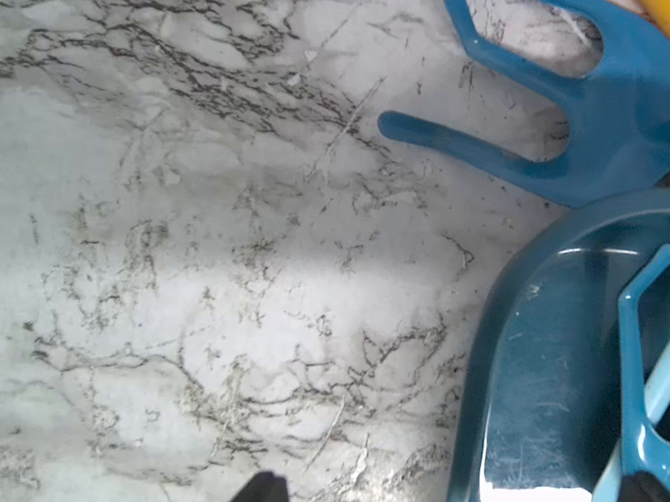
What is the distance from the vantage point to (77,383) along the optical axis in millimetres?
202

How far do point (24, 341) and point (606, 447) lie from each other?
208 millimetres

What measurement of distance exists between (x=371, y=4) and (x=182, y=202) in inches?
3.66

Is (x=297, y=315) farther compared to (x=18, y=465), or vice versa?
(x=18, y=465)

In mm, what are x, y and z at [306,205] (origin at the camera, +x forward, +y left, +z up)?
(183, 8, 16)

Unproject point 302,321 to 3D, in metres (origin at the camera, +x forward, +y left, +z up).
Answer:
(0.187, 0.009, -0.023)

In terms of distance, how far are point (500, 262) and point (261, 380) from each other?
0.309ft

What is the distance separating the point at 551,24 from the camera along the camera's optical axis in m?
0.163

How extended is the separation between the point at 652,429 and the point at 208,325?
15.1cm

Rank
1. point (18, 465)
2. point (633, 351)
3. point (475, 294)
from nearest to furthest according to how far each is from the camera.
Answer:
point (633, 351), point (475, 294), point (18, 465)

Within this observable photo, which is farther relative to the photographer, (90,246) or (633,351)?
(90,246)

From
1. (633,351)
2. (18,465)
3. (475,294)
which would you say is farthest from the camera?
(18,465)

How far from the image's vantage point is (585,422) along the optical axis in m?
0.170

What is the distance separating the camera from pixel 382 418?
0.610 ft

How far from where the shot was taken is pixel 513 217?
0.563ft

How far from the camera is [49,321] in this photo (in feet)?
0.659

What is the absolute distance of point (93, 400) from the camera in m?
0.201

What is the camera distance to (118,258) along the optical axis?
19.5cm

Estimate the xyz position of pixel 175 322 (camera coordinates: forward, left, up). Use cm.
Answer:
(19.4, 5.3, -2.3)

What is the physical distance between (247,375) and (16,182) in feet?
0.328

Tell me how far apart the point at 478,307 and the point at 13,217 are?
0.537ft

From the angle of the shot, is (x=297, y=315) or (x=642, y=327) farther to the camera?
(x=297, y=315)

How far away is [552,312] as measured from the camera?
0.167m
